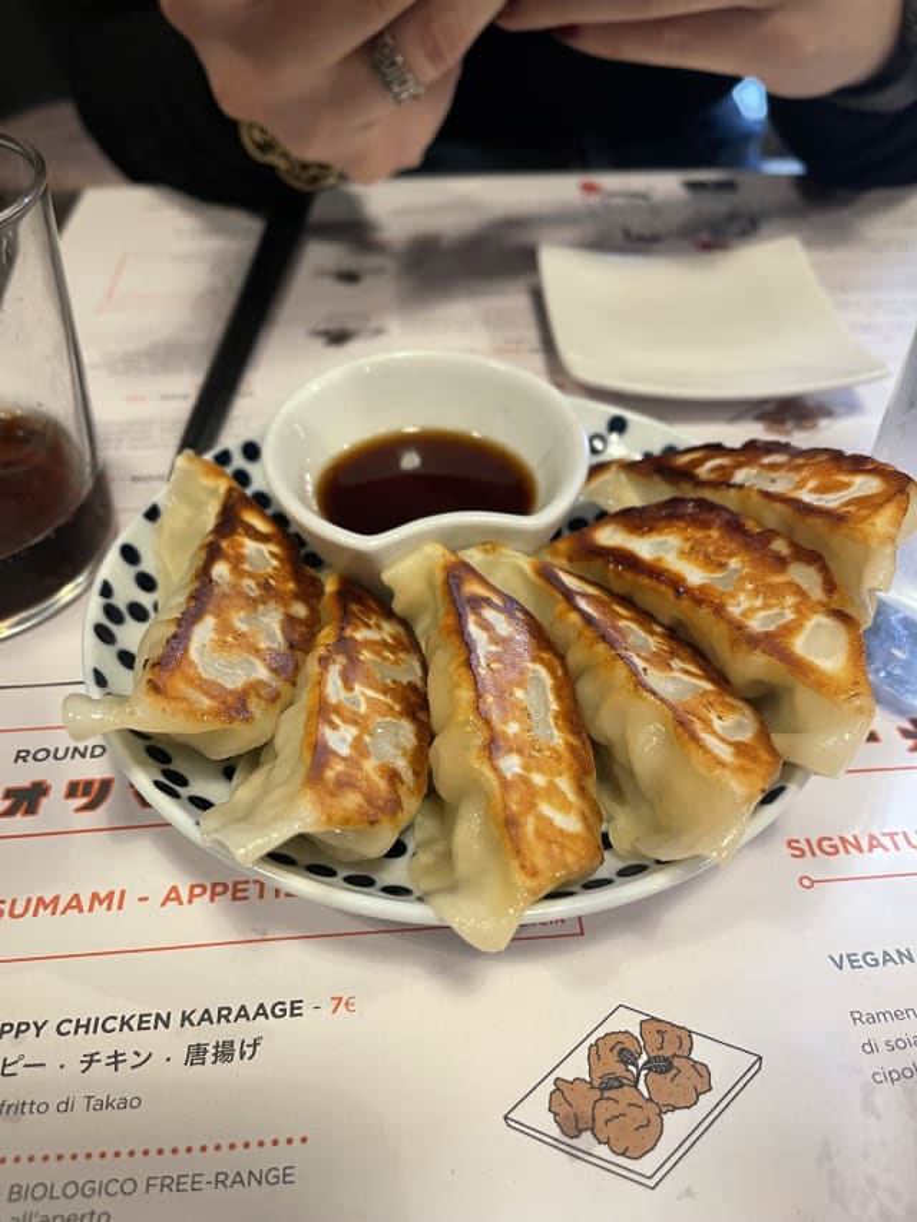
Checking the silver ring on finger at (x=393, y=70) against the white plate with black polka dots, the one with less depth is the white plate with black polka dots.
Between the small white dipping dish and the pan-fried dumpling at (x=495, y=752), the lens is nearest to the pan-fried dumpling.
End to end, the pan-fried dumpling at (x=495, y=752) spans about 8.0 cm.
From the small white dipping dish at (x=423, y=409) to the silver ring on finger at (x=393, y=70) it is 10.2 cm.
